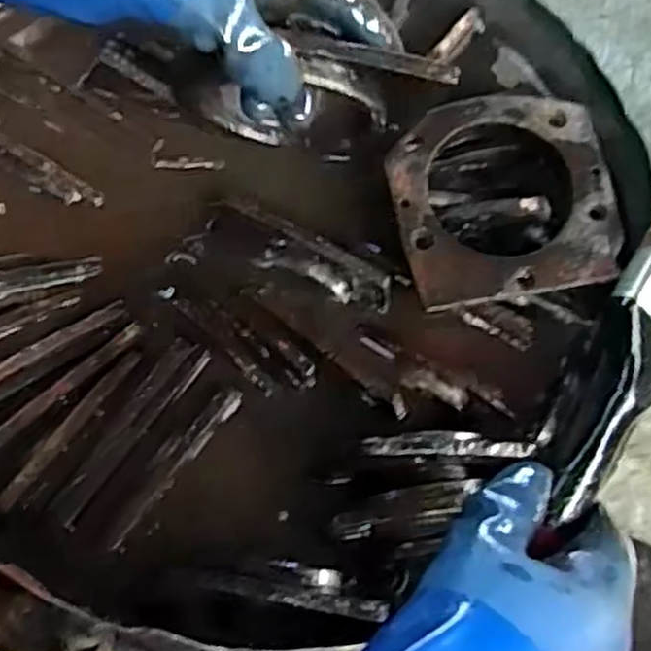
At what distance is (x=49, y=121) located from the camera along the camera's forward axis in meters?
0.585

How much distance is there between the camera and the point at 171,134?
1.964 feet

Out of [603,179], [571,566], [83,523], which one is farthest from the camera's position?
[603,179]

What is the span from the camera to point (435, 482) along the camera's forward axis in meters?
0.507

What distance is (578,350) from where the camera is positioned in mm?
592

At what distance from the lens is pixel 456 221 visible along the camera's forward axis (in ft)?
1.951

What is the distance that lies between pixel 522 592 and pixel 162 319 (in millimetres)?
319

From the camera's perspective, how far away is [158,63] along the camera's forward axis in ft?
2.023

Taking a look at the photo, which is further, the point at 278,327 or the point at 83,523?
the point at 278,327

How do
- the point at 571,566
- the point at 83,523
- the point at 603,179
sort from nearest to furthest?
the point at 571,566 → the point at 83,523 → the point at 603,179

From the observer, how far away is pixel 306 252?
56.1 centimetres

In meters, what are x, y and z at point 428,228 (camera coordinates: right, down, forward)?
(0.071, -0.069, 0.572)

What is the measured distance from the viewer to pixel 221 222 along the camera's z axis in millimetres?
580

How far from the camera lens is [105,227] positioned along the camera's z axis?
1.839ft

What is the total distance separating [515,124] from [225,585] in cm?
38.9

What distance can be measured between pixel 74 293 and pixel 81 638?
15.39 inches

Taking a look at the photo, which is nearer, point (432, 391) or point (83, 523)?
point (83, 523)

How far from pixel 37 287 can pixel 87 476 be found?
142 mm

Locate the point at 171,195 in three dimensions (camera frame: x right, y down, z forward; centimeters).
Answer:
(-11.9, -9.9, 58.1)

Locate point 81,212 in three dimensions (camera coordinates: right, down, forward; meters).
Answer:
(-0.184, -0.085, 0.562)

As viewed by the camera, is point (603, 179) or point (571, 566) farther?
point (603, 179)

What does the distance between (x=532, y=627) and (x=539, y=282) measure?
0.308 metres

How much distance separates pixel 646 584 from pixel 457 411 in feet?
1.559
